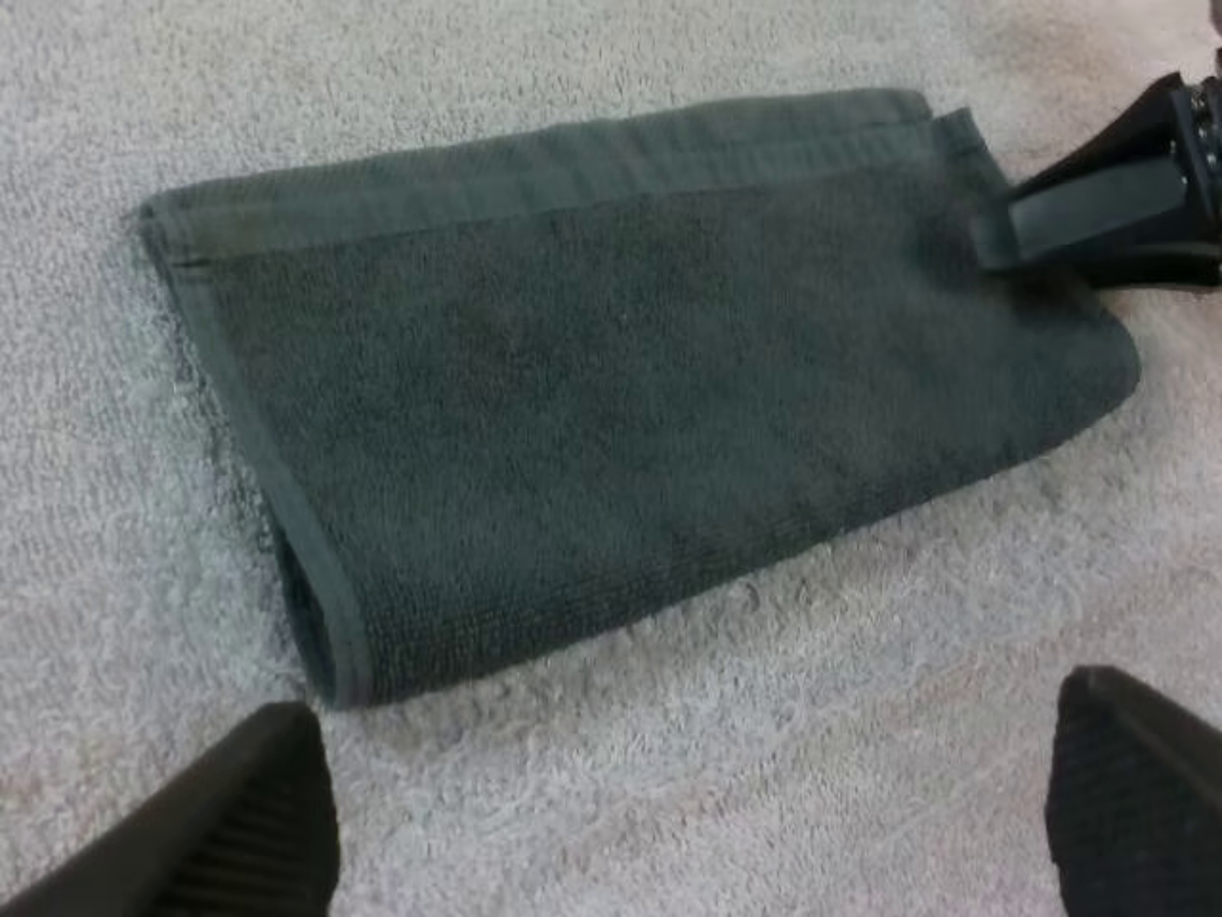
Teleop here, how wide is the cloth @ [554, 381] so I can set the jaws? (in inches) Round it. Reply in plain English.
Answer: The real width of the cloth @ [554, 381] is roughly 6 inches.
